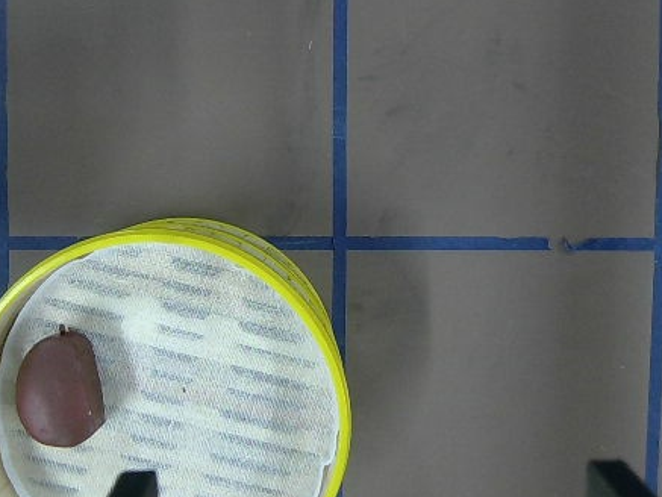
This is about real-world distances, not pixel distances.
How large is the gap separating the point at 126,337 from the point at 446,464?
25.5cm

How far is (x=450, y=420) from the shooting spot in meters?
0.527

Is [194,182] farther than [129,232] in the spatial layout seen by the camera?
Yes

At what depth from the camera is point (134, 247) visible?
42.2 centimetres

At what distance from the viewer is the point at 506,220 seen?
1.686 ft

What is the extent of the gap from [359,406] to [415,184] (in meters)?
0.170

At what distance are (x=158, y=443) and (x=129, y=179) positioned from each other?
18.4 centimetres

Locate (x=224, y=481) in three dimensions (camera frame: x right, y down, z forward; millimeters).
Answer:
(-70, 152, 465)

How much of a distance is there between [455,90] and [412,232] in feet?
0.353

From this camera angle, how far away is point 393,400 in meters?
0.524

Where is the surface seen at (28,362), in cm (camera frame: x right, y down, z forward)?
(-18.5, 7.0, 42.7)

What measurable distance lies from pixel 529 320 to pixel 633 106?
0.569 feet

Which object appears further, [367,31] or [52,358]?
[367,31]

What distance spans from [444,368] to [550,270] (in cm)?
10.6

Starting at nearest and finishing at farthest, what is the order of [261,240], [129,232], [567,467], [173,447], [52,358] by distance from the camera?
1. [129,232]
2. [52,358]
3. [173,447]
4. [261,240]
5. [567,467]

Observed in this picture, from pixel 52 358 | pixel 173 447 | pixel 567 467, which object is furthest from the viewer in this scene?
pixel 567 467

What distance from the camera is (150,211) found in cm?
50.6

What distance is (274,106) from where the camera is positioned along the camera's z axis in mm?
500

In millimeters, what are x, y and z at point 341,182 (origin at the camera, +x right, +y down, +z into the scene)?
(8, -48, 507)

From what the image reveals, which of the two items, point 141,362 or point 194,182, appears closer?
point 141,362

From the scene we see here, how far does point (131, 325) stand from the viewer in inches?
17.29

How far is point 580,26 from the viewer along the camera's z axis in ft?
1.649

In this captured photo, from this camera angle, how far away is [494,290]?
519mm
